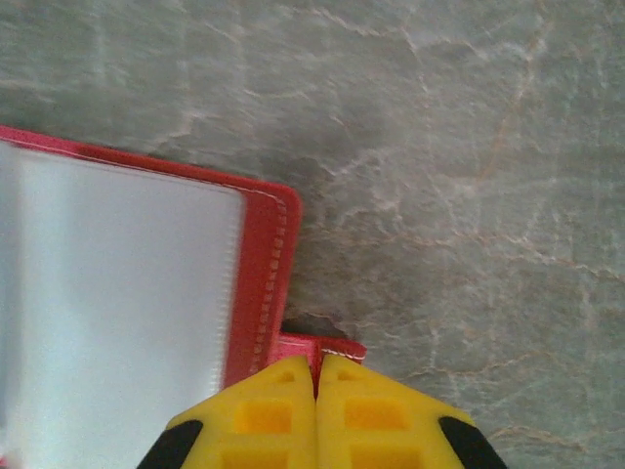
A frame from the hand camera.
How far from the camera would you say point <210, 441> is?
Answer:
0.059m
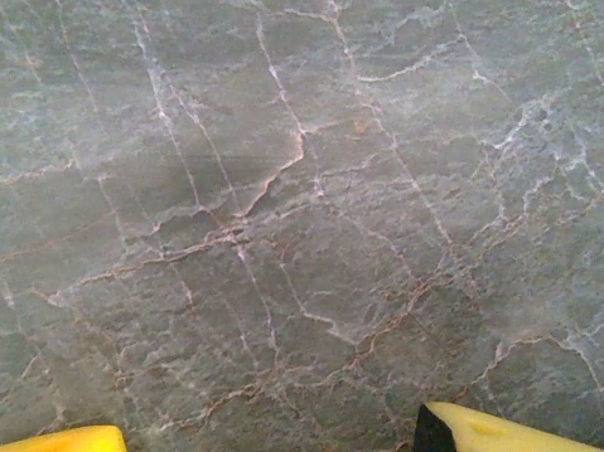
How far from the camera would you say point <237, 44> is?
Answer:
0.091m
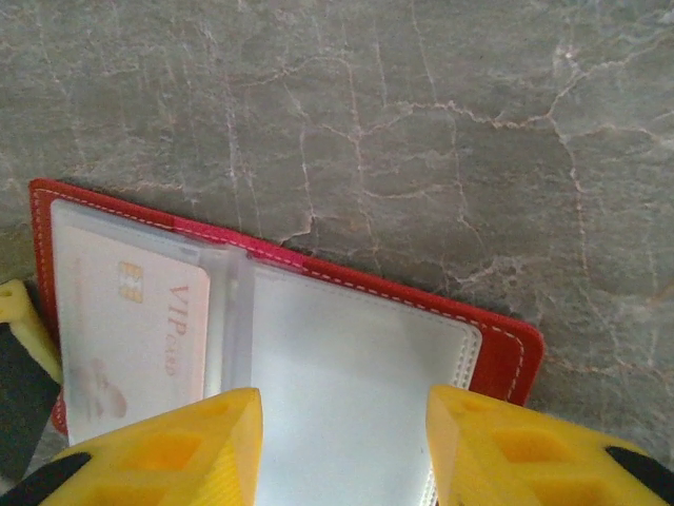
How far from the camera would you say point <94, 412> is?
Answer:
0.142m
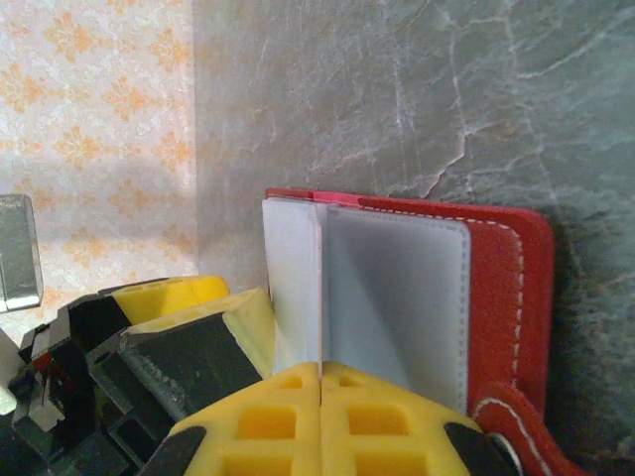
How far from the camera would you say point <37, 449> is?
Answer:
0.127m
